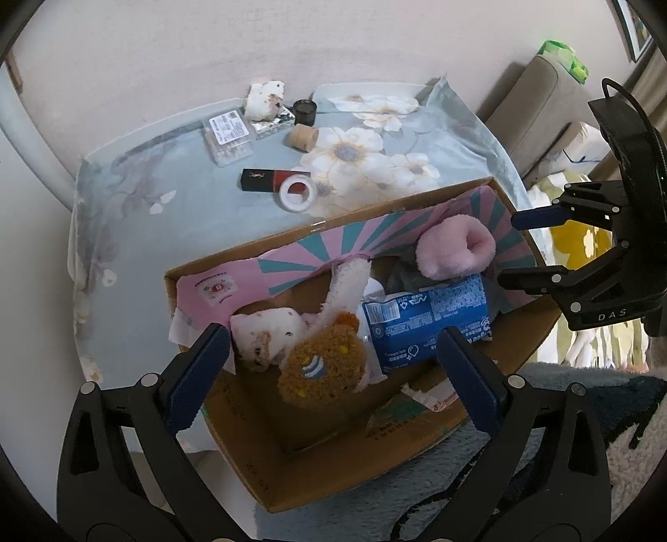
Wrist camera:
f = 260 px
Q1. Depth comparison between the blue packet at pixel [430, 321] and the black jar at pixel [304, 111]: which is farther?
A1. The more distant is the black jar.

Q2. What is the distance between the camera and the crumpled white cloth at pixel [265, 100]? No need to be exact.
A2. It's about 290mm away.

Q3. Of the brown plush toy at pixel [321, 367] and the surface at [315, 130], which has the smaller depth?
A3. the brown plush toy at pixel [321, 367]

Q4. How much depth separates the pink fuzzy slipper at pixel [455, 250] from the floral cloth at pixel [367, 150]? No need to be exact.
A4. The floral cloth at pixel [367, 150] is 133mm farther back.

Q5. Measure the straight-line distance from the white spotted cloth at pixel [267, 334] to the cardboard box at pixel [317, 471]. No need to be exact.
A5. About 121mm, straight-line.

